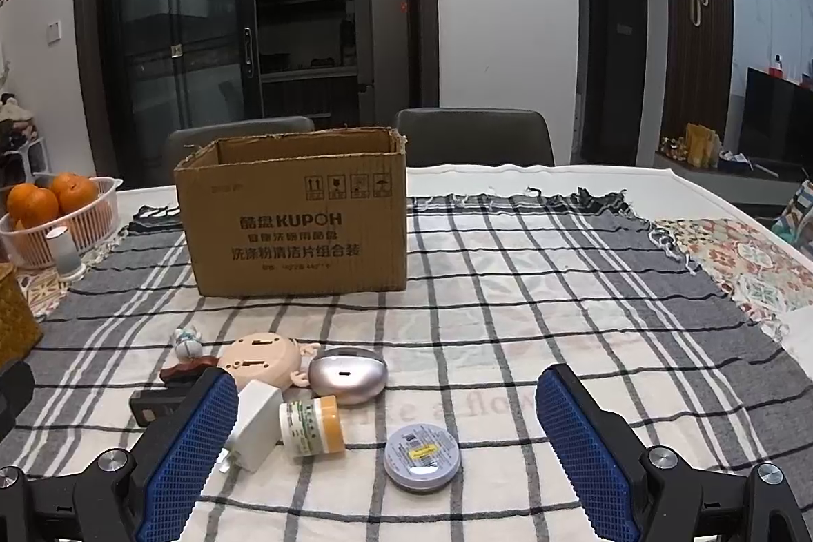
In a selfie-style mirrored version of this photo, is the white charger on the left side?
Answer: No
For the sentence 'the silver oval case seen at (x=348, y=375) is ___ than the open cardboard box seen at (x=300, y=221)', which word would give a correct statement, bigger or smaller?
Answer: Smaller
